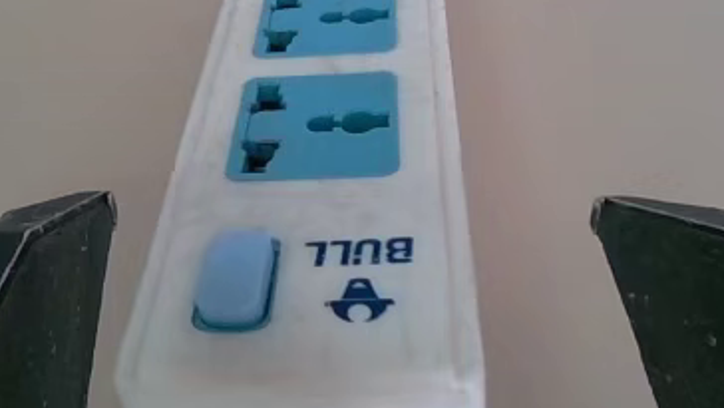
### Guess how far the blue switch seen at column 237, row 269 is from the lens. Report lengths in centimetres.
12.7 centimetres

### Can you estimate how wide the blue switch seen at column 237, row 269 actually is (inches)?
0.5 inches

